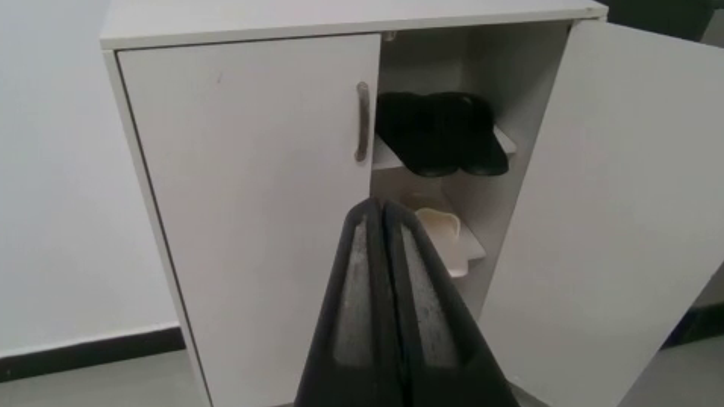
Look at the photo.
Pixel (676,34) has a depth from the camera of 717 millimetres.
The range offset of pixel (127,351) beyond pixel (568,37) is 470 millimetres.
Pixel (556,398) lies at roughly 941 millimetres from the camera.
The depth of pixel (118,197) minus the depth of pixel (134,130) comes out to 391 millimetres.
